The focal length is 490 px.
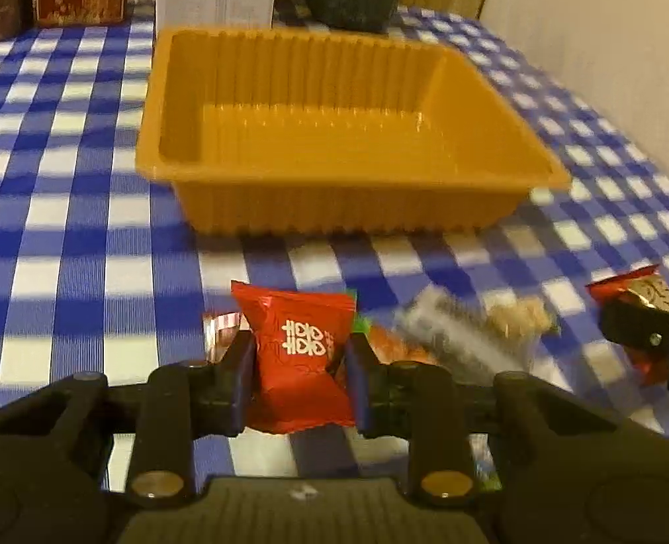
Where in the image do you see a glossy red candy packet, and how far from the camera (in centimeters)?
(300, 357), 14.6 centimeters

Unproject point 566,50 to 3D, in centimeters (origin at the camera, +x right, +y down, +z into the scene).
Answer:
(33.6, -30.4, 59.7)

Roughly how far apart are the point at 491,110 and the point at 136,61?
338 millimetres

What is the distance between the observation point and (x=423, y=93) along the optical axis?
43.4cm

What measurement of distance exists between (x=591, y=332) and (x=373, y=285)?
0.499 feet

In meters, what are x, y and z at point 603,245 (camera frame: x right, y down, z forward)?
(0.224, -0.017, 0.368)

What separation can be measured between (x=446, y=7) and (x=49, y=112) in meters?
0.638

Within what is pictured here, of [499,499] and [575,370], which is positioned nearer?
[499,499]

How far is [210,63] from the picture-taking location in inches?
14.70

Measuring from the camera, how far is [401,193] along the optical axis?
285mm

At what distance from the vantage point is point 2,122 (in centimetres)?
32.2

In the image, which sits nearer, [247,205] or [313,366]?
[313,366]

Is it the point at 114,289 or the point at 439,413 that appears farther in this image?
the point at 114,289

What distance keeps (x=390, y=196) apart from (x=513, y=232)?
0.405 ft

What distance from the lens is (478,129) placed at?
377mm

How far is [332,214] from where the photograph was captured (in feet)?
0.964

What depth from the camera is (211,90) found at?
387 millimetres

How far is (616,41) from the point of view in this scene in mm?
513

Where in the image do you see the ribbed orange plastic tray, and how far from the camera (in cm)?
(349, 195), 27.9 cm
